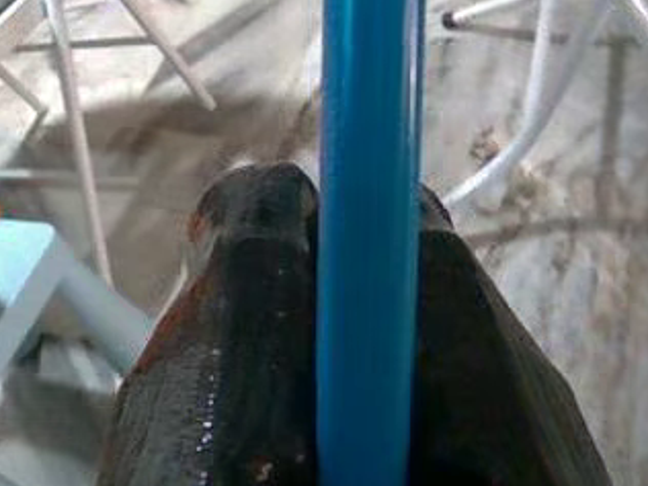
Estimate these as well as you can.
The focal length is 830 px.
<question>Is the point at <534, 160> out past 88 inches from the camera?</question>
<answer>no</answer>
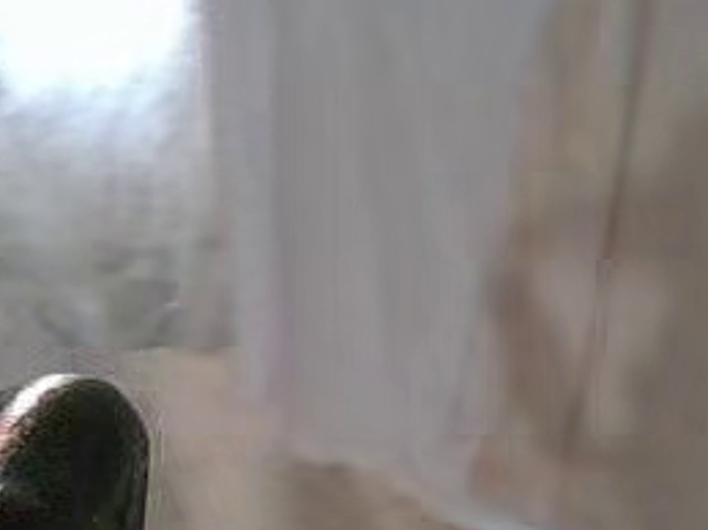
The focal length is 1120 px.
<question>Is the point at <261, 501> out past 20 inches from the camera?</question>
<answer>yes</answer>
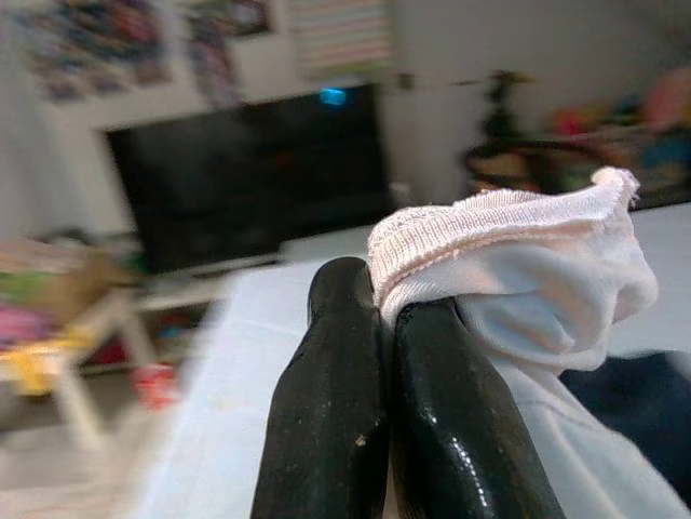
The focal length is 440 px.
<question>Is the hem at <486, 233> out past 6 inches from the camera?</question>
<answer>no</answer>
